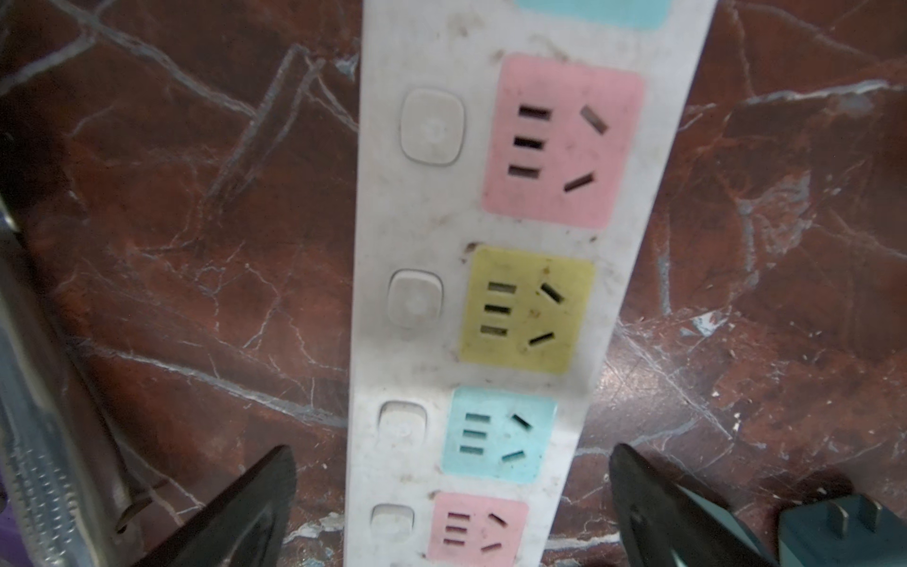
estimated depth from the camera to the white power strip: 7.7 cm
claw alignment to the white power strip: right by 1.7 cm; up by 8.8 cm
